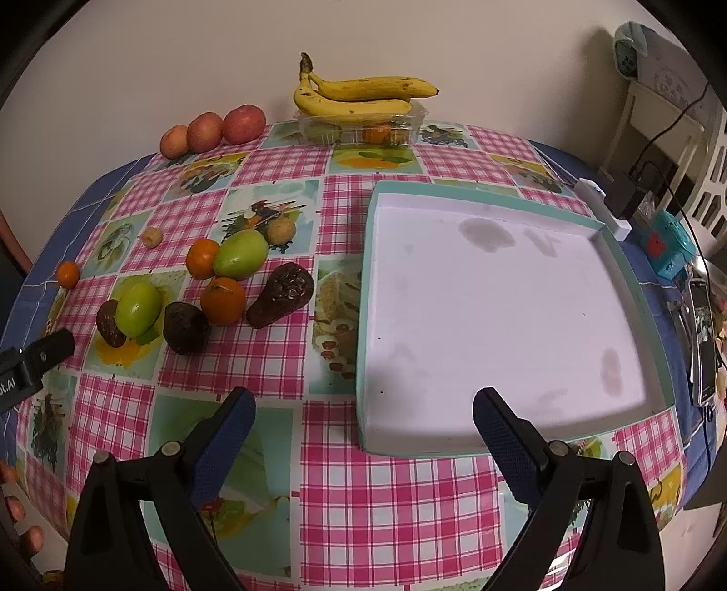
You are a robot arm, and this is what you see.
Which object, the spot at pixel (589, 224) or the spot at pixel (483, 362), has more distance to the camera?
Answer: spot at pixel (589, 224)
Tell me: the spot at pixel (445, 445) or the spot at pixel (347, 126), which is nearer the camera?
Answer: spot at pixel (445, 445)
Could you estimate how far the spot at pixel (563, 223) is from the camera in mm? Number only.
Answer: 249
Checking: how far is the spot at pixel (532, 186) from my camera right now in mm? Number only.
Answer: 300
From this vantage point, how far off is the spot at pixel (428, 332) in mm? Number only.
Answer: 193
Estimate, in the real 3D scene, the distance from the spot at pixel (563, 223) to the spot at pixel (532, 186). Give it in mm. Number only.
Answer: 86
